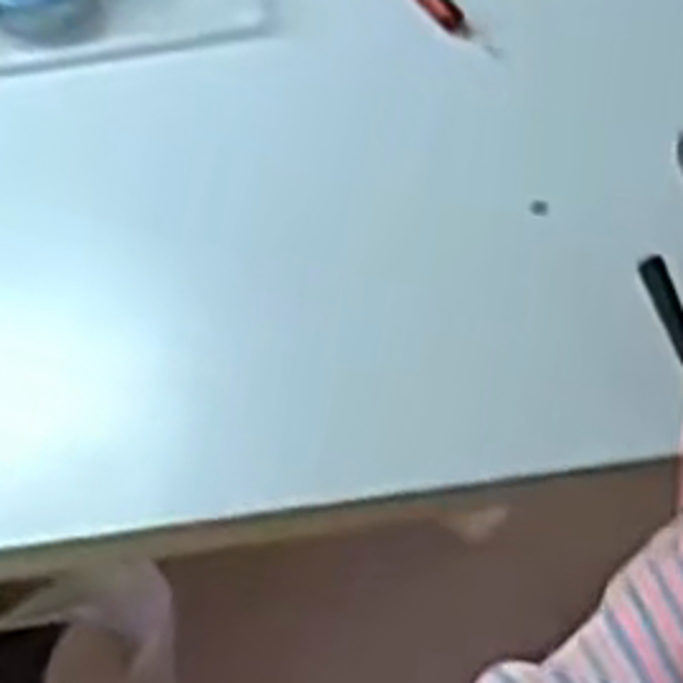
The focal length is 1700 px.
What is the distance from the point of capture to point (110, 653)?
1.059 metres

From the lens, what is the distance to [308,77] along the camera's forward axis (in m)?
0.755

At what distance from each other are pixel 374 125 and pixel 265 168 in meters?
0.053

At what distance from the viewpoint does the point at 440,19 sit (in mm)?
724

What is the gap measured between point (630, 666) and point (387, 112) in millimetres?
408

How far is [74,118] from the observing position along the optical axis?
29.61 inches

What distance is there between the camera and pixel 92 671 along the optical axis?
105.3 cm

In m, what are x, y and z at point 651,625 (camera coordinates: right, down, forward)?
(0.072, 0.066, 0.389)

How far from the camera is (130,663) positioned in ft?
3.475

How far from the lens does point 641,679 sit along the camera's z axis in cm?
38.7

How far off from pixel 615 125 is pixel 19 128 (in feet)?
0.854

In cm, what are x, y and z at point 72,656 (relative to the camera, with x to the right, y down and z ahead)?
(-16.5, 19.4, 106.1)

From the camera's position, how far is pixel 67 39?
75.2 cm

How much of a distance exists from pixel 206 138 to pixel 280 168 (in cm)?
3.5

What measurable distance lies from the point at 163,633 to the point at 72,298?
0.376m

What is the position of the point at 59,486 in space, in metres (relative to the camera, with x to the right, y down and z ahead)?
(-0.125, 0.065, 0.770)

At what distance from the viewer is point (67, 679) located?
1051 mm
